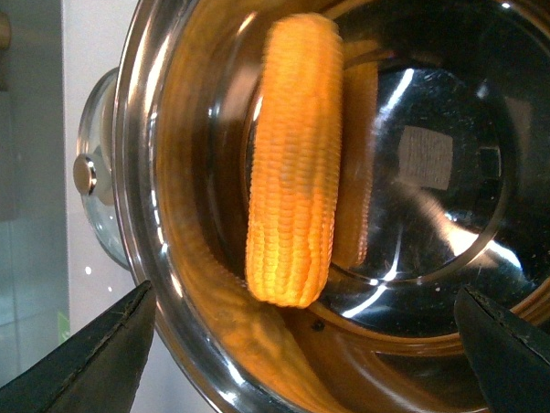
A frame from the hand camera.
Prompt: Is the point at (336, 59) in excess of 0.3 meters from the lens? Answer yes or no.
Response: No.

